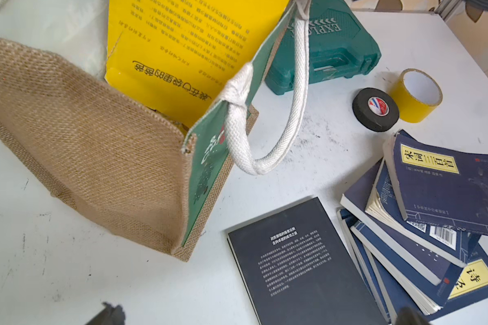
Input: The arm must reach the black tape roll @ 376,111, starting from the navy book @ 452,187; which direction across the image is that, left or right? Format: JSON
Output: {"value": "left"}
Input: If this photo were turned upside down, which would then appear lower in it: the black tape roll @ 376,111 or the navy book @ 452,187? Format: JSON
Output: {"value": "the black tape roll"}
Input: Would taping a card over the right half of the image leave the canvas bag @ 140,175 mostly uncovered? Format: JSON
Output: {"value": "yes"}
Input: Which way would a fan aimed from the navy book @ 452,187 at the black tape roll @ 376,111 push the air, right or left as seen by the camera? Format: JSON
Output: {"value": "left"}
